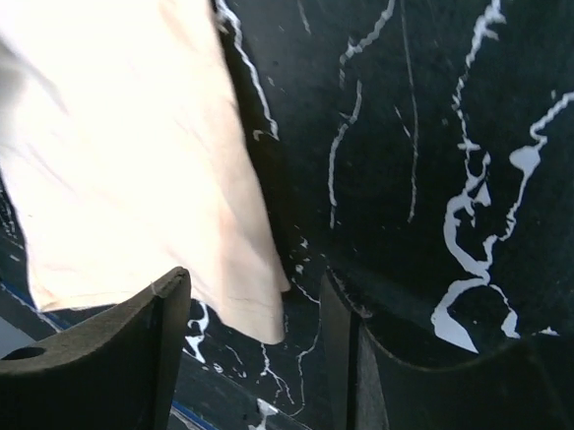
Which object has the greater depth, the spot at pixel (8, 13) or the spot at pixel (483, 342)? The spot at pixel (8, 13).
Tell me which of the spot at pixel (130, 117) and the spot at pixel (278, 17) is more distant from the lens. The spot at pixel (130, 117).
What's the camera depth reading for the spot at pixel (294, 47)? 13.7 centimeters.
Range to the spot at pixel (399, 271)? 15.4 centimeters.
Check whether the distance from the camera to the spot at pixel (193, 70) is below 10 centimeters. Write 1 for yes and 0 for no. 0
